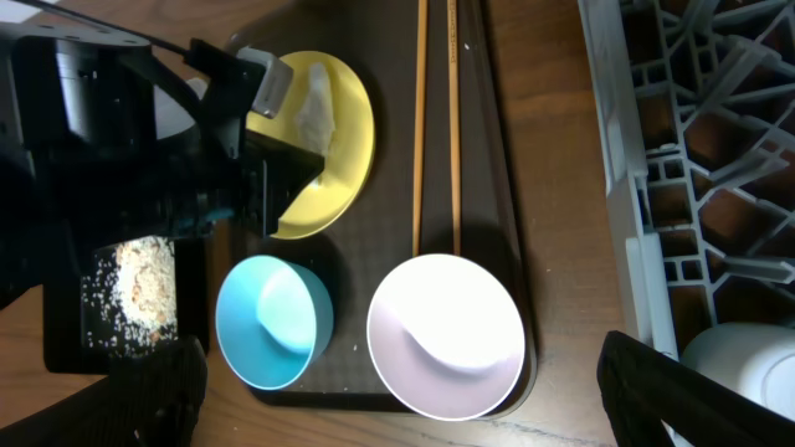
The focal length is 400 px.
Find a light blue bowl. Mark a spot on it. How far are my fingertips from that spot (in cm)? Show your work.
Where the fingertips would meet: at (392, 369), depth ≈ 9.5 cm
Light blue bowl: at (275, 312), depth ≈ 41.5 cm
Forward = object depth − fingertip depth = 41.5 − 9.5 = 32.0 cm
Right of the fingertips ≈ -12.2 cm
Down from the fingertips ≈ 5.9 cm
Total distance = √(forward² + right² + down²) = √(32.0² + (-12.2)² + 5.9²) = 34.8 cm
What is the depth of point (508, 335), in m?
0.299
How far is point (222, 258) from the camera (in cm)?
45.3
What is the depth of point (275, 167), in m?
0.286
